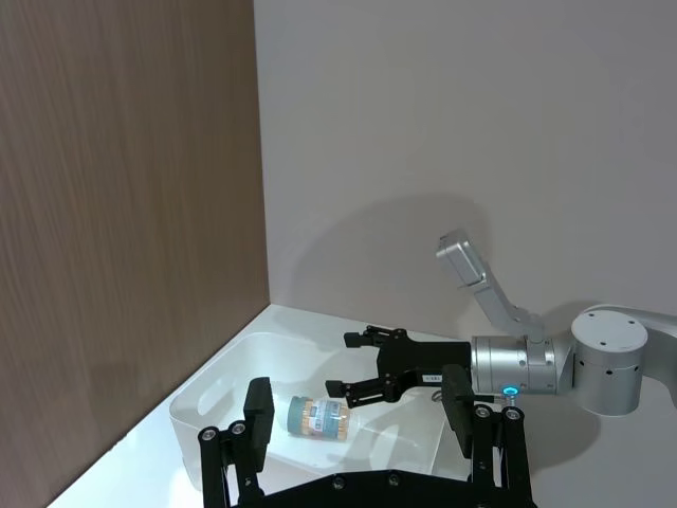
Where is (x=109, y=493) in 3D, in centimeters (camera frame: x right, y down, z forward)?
(-27.8, 29.6, 49.8)

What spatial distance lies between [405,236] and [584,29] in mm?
415

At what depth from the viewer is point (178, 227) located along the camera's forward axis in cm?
63.0

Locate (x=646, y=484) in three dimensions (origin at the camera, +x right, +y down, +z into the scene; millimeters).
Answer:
(521, 401, 704)

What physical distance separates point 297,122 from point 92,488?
0.631m

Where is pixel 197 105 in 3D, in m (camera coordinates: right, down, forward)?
(-0.217, -0.216, 0.629)

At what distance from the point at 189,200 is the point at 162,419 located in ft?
1.084

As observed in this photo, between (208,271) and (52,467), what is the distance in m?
0.336

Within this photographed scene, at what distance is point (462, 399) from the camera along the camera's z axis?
160mm

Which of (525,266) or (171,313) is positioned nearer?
(171,313)

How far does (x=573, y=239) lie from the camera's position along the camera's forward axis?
2.263ft

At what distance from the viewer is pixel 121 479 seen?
20.26 inches

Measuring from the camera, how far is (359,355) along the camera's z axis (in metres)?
0.569

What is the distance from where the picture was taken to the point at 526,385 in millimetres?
390

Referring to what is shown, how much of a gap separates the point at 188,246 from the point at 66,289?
8.20 inches

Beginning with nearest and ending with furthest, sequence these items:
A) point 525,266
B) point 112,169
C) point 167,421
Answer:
point 112,169 → point 167,421 → point 525,266

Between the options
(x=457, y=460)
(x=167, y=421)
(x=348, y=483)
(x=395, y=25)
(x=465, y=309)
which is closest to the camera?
(x=348, y=483)

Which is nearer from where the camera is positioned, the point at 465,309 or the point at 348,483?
the point at 348,483

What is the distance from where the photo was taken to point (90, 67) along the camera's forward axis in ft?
1.510

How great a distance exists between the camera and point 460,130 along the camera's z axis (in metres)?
0.688

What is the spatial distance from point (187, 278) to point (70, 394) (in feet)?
0.749

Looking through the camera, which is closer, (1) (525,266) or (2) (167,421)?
(2) (167,421)

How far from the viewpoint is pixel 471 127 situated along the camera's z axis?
0.680 m
